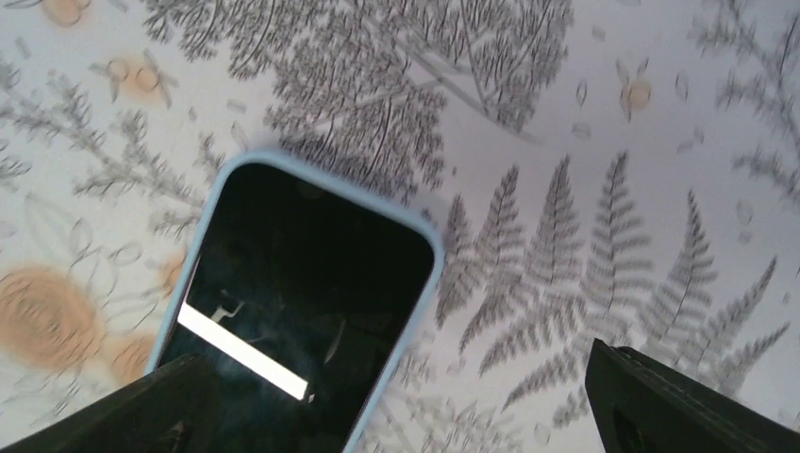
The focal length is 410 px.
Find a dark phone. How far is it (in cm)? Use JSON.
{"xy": [312, 271], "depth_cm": 13.1}
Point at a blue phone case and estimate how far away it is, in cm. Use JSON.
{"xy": [268, 158], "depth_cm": 12.5}
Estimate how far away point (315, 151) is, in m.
0.133
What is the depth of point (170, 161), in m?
0.132
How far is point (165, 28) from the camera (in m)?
0.123
